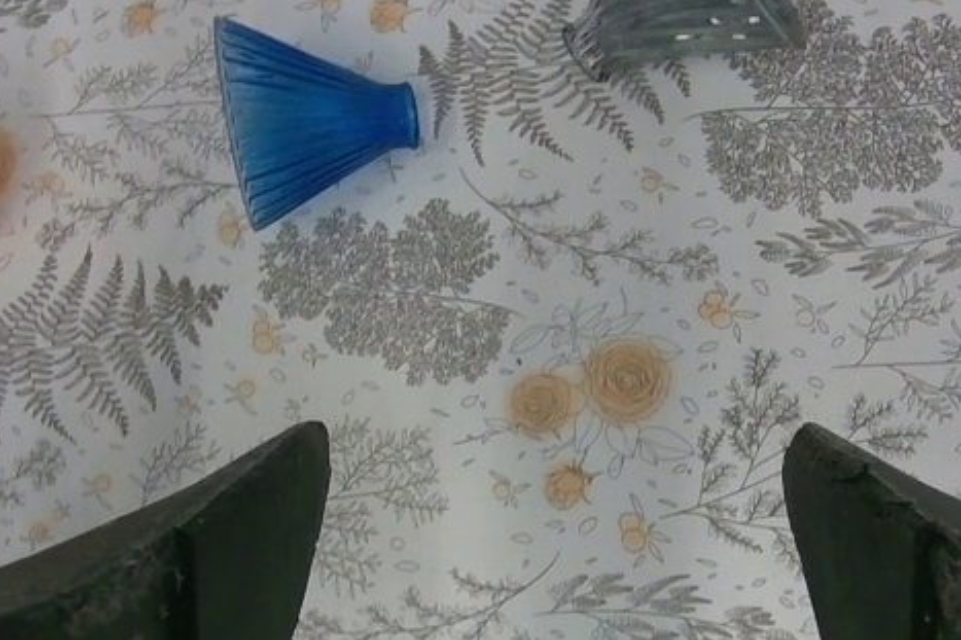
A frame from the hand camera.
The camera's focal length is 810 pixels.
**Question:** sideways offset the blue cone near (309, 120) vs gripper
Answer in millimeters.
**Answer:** Left 109 mm.

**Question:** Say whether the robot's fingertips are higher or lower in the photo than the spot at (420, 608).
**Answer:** Higher.

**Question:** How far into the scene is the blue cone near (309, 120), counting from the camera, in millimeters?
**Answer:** Approx. 360 mm.

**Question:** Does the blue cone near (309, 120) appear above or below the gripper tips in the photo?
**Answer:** Above.

